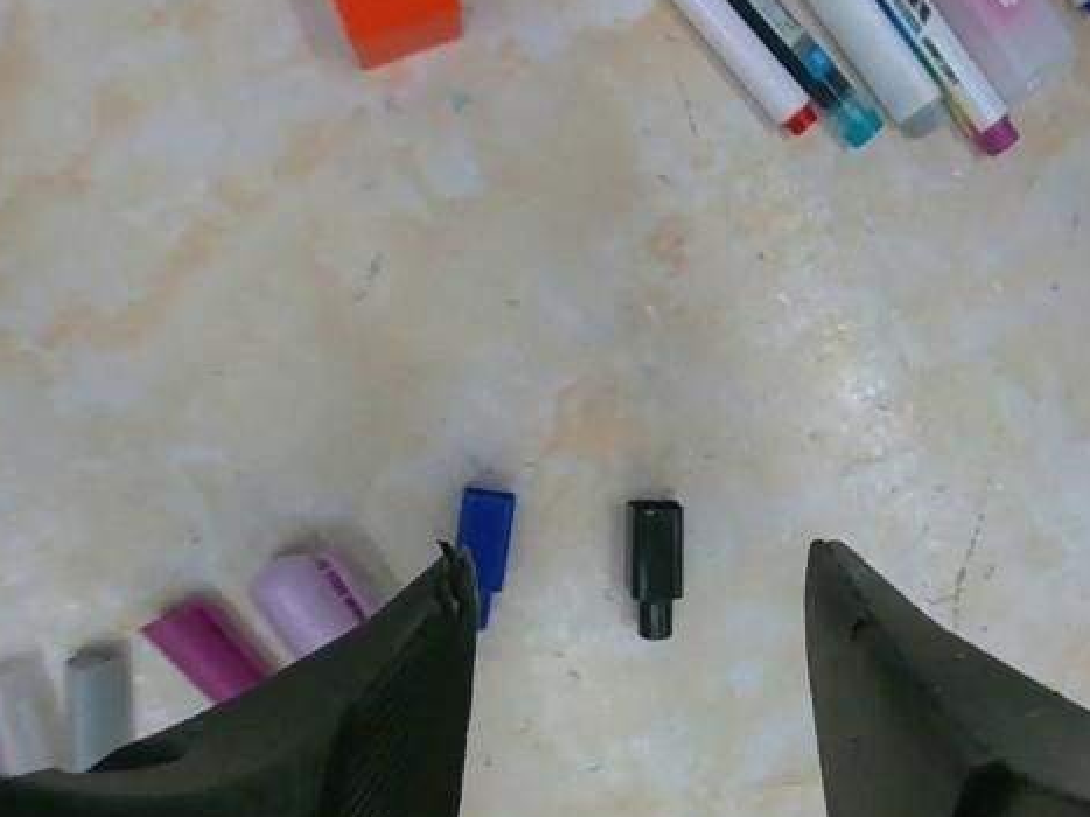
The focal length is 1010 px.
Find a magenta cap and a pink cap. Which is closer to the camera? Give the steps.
Magenta cap: at (306, 594), depth ~ 22.5 cm
Pink cap: at (1000, 134), depth ~ 25.2 cm
Comparison: 22.5 < 25.2
Closer: magenta cap
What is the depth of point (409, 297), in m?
0.242
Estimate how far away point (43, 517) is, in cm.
23.3
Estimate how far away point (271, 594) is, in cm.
22.4
